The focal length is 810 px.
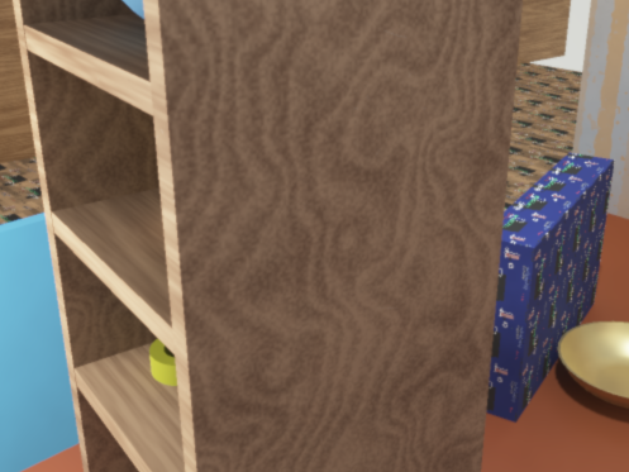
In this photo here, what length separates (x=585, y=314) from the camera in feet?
3.416

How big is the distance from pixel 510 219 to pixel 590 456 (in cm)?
24.6

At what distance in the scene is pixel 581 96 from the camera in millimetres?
1339

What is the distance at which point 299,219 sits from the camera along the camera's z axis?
1.491 feet

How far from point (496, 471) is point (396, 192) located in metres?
0.403

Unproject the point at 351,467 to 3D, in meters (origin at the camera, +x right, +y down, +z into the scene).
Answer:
(0.025, 0.157, 0.552)

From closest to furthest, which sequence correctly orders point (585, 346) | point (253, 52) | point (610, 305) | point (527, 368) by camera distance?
point (253, 52) < point (527, 368) < point (585, 346) < point (610, 305)

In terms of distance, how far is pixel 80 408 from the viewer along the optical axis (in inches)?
26.94

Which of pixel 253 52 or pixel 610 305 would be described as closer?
pixel 253 52

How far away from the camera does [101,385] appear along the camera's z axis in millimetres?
646

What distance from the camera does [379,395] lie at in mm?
544

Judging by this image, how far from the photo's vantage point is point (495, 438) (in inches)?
32.45

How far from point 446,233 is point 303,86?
0.519ft

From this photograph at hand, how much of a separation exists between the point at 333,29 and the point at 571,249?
1.840ft

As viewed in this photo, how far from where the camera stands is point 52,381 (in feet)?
3.297

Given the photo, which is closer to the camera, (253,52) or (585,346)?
(253,52)

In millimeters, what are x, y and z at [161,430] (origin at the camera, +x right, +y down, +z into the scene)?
(-111, 142, 592)
